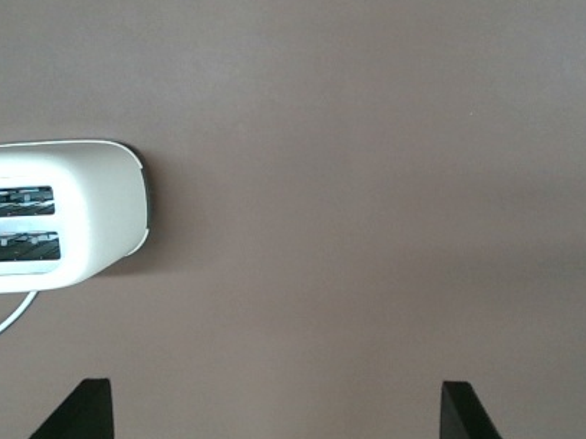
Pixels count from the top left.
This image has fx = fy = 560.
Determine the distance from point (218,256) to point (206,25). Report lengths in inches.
approx 10.3 inches
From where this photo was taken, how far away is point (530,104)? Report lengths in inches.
I'd say 23.6 inches.
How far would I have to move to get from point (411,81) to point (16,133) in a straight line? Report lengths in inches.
That's roughly 17.9 inches.
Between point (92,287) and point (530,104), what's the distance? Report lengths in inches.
21.6 inches or so.
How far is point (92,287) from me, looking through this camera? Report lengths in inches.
About 26.7 inches from the camera.
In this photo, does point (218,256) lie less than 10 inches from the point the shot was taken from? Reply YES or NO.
NO
